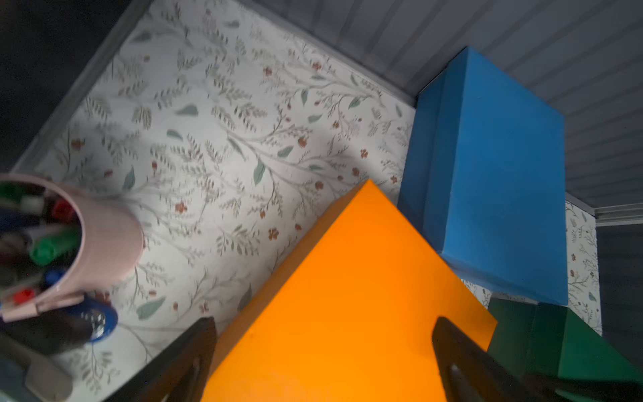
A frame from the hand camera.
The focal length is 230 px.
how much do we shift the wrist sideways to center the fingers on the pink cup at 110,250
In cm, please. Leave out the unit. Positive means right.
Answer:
-20.1
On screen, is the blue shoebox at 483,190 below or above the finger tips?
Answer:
above
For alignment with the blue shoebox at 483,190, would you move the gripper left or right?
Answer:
right
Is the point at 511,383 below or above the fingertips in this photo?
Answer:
below
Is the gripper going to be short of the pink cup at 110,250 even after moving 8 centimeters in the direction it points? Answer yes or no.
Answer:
yes
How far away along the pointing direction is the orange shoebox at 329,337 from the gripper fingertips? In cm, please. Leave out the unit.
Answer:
8.3
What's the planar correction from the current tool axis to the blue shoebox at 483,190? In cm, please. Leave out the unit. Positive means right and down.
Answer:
(23.6, 4.7)
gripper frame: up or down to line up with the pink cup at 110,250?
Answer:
down
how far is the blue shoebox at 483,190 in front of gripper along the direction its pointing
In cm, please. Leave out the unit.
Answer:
23.5
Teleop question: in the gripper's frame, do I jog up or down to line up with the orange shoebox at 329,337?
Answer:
down
